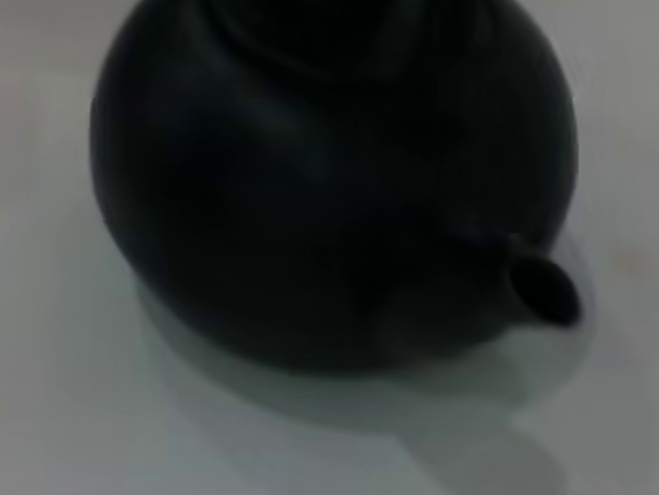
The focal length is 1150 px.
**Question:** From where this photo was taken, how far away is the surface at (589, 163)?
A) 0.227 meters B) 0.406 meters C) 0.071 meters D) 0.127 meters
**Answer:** B

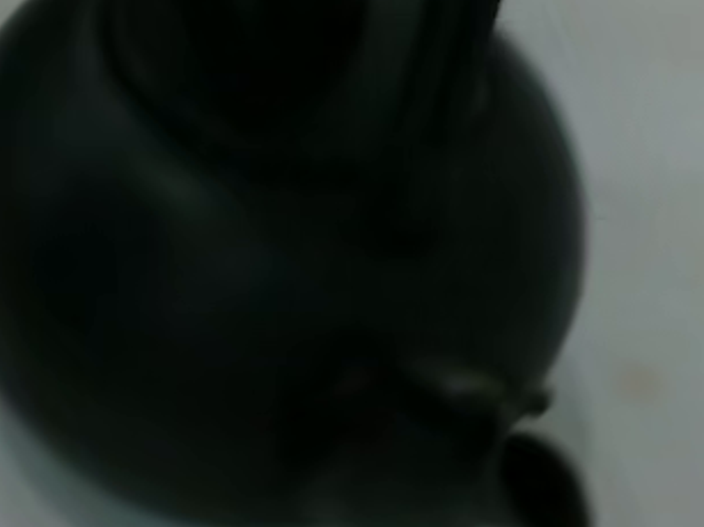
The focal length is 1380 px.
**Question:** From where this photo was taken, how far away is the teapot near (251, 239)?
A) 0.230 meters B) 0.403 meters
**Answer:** A

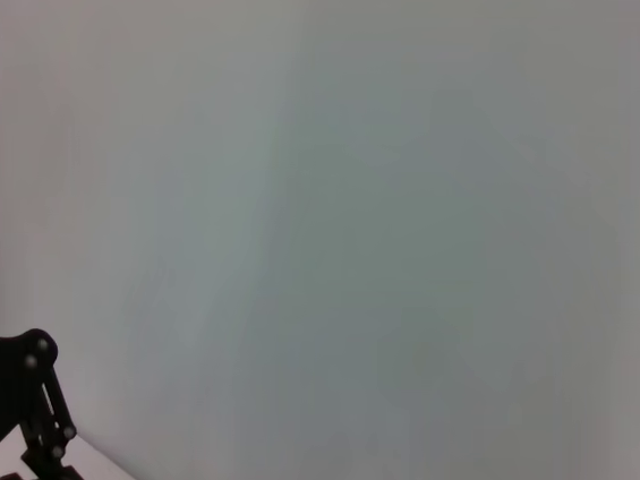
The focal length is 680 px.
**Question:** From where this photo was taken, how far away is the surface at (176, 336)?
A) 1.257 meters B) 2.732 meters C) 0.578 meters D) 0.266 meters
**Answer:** C

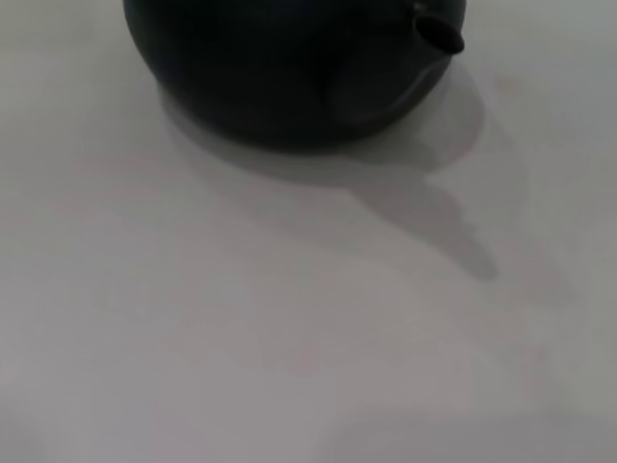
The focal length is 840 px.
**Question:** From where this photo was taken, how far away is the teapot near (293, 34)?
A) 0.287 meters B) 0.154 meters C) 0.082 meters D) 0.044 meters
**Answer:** A

